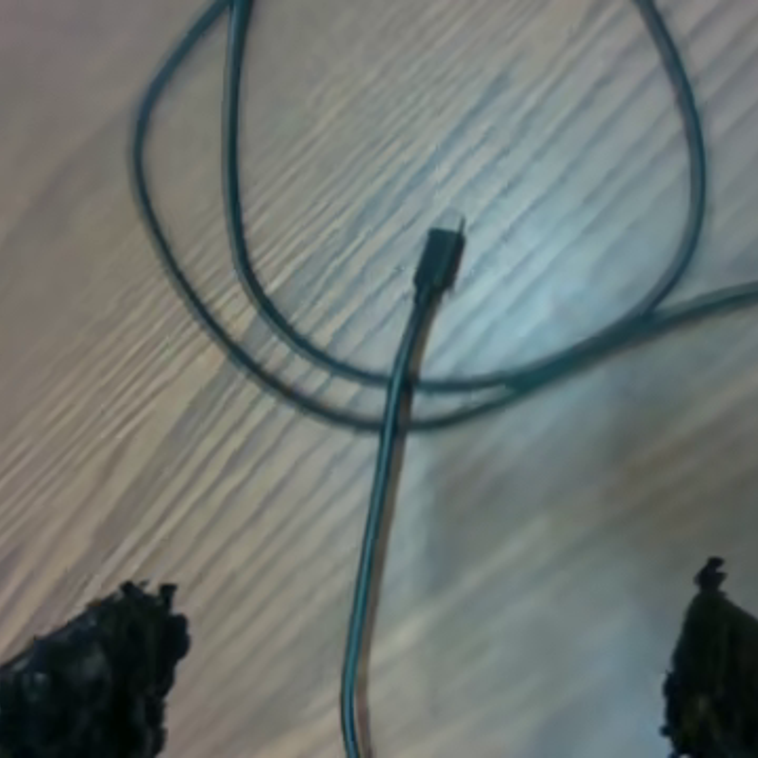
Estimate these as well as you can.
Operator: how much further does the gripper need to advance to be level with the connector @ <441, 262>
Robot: 15.0 centimeters
